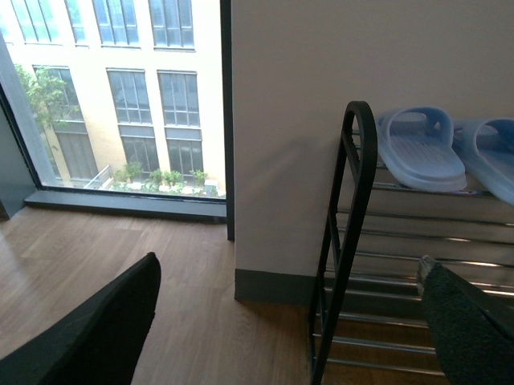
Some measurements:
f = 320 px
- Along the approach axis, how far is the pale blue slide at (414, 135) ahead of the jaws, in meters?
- 0.352 meters.
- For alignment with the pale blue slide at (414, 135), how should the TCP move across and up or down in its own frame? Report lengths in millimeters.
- Right 212 millimeters / down 79 millimeters.
